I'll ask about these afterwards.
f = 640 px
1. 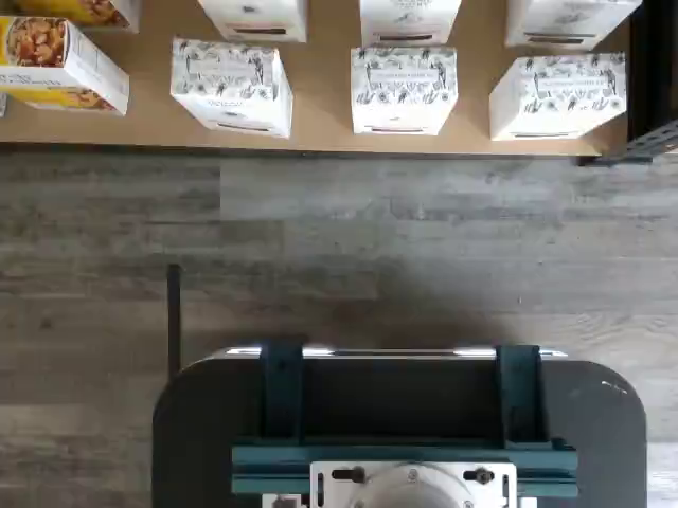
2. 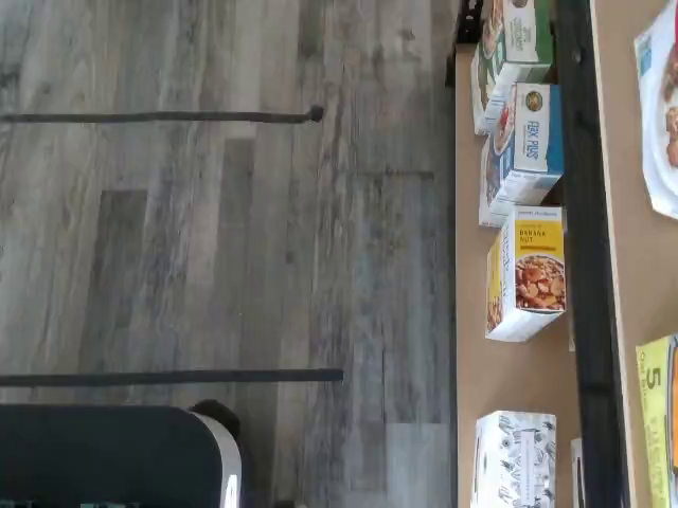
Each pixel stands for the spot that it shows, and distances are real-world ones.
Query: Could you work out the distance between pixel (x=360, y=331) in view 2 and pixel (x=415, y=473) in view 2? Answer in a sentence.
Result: The straight-line distance between pixel (x=360, y=331) in view 2 and pixel (x=415, y=473) in view 2 is 8.9 inches.
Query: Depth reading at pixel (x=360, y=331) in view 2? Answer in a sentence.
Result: Seen from the camera, pixel (x=360, y=331) in view 2 lies at a depth of 39.6 inches.
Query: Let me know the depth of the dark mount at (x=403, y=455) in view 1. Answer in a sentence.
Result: From the look of it, the dark mount at (x=403, y=455) in view 1 is 21.1 inches from the camera.
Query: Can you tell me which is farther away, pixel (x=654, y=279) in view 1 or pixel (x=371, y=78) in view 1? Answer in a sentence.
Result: As for pixel (x=654, y=279) in view 1 and pixel (x=371, y=78) in view 1, the farther away is pixel (x=654, y=279) in view 1.
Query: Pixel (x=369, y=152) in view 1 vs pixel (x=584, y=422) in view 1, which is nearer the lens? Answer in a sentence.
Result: Between pixel (x=584, y=422) in view 1 and pixel (x=369, y=152) in view 1, the nearer to the camera turns out to be pixel (x=584, y=422) in view 1.
